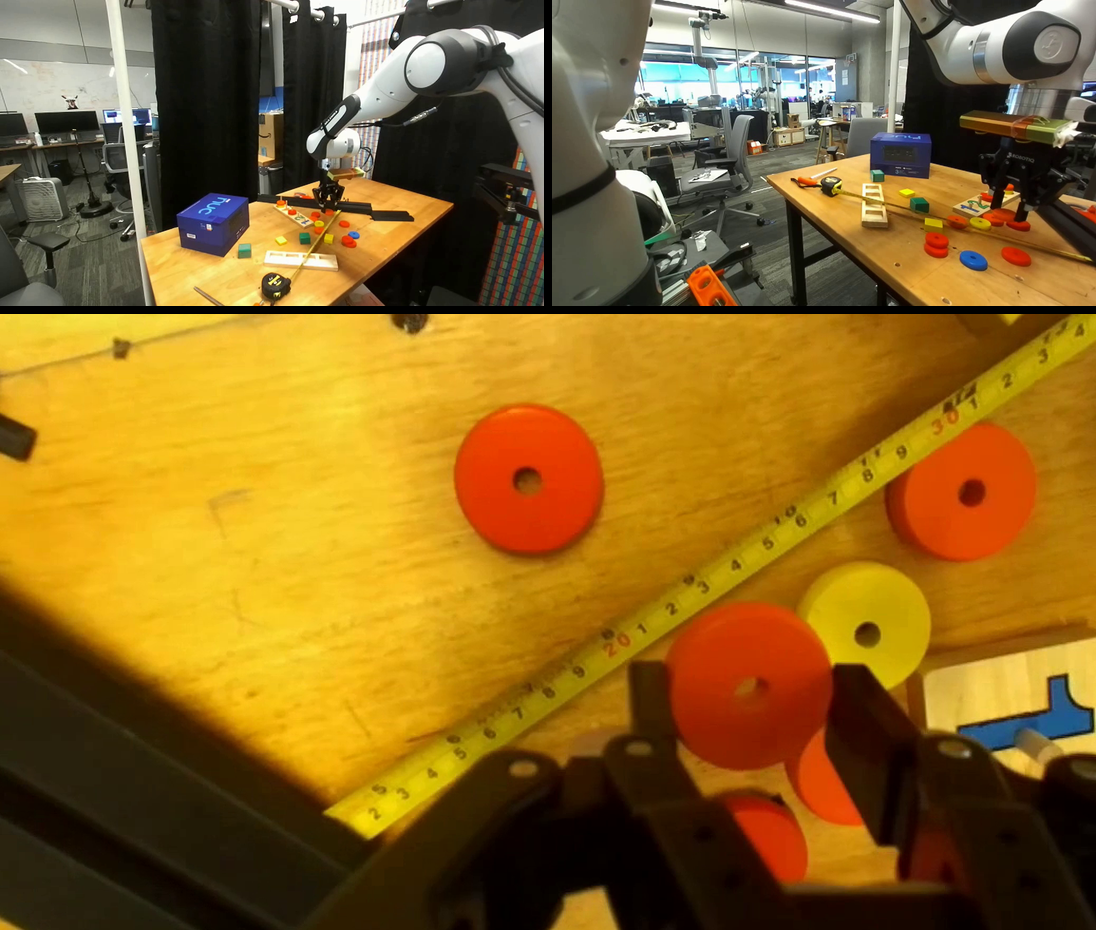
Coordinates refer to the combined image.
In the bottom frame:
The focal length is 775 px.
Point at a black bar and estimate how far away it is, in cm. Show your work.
Pixel: (124, 775)
Edges: (14, 924), (158, 697)
Size in the image = sqrt((158 - 14)^2 + (924 - 697)^2) = 269 px
Physical size: about 6.7 cm
Depth = focal length * physical size / size in the image = 775 * 6.7 / 269 = 19.3 cm
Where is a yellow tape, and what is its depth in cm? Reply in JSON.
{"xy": [733, 565], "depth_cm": 19.9}
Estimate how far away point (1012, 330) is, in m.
0.20
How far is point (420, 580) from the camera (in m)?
0.20
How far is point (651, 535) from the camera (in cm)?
20.6
